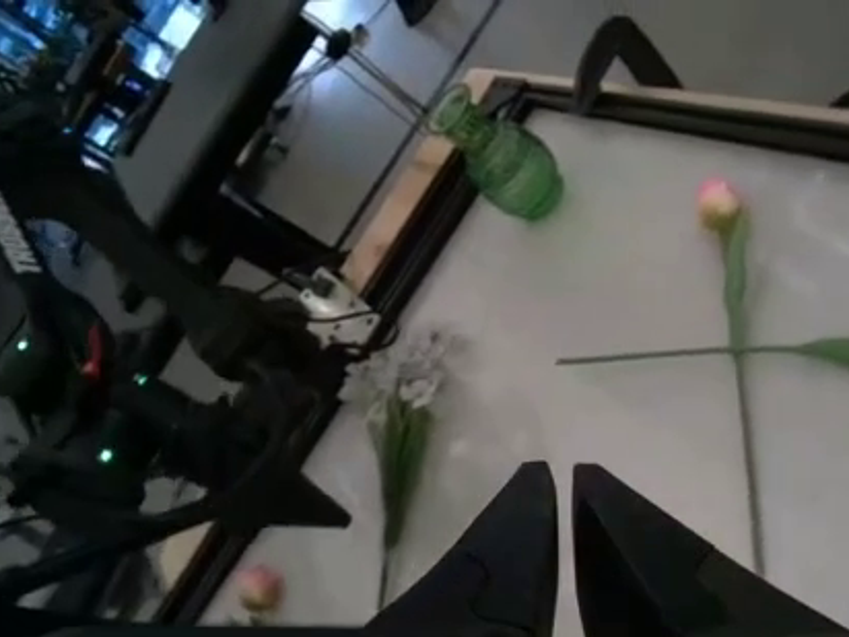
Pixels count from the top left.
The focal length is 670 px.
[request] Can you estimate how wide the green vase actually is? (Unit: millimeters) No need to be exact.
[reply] To fit around the green vase, the fingers should spread 67 mm.
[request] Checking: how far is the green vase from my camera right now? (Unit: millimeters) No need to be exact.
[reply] In camera coordinates, the green vase has a depth of 587 mm.
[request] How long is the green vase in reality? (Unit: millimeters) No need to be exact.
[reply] Judging from the image, the green vase is about 138 mm long.
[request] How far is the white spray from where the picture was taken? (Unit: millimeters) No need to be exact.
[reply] Judging by eye, the white spray is 661 mm from the camera.
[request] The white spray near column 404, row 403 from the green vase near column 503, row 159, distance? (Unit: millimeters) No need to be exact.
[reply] The real-world distance between the white spray and the green vase is approximately 248 mm.
